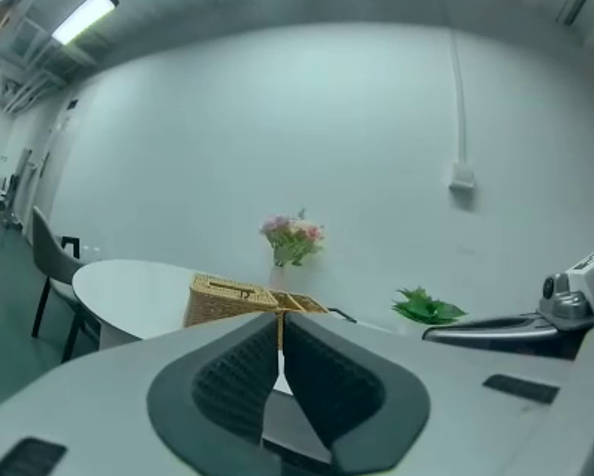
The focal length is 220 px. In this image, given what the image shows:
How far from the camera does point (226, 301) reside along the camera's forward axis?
42.4 cm

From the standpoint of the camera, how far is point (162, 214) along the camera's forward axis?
113.4 cm

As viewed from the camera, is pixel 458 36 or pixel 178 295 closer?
pixel 178 295

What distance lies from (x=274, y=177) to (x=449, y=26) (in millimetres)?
1299

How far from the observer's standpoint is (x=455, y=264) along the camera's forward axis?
0.773 metres

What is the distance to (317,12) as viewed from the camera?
992 millimetres

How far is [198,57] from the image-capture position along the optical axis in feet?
3.948

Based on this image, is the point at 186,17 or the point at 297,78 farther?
the point at 186,17

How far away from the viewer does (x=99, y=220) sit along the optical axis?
4.304ft

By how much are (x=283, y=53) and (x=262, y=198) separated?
2.857ft

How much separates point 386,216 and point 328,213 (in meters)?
0.229

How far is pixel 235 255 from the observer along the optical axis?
0.995 meters

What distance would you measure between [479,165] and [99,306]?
128.6cm

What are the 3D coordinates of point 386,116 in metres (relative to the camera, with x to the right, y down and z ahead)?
(0.402, -0.521, 0.868)

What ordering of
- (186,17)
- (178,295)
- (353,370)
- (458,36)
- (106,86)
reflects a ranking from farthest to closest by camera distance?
(106,86) → (186,17) → (458,36) → (178,295) → (353,370)

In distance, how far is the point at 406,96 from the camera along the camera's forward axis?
33.38 inches

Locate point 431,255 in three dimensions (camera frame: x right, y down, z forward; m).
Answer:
(0.506, 0.075, 0.799)

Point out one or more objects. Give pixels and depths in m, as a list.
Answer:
- box (238, 300): 0.432 m
